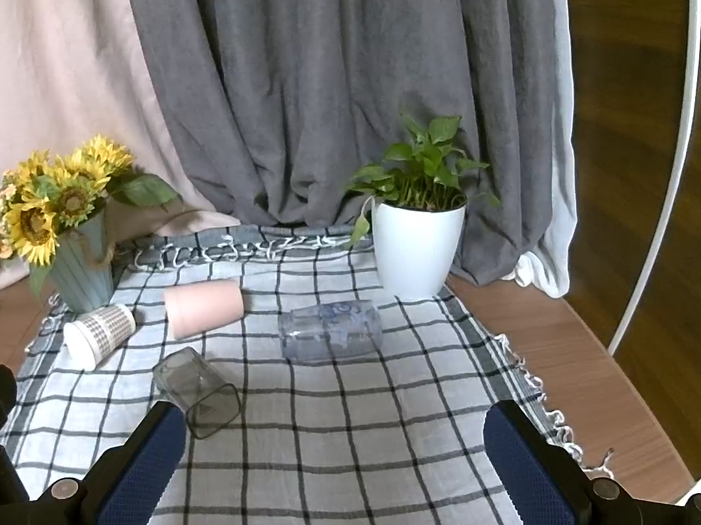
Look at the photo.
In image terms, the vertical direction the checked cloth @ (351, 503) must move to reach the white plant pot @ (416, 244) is up.
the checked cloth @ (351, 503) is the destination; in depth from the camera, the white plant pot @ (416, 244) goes closer
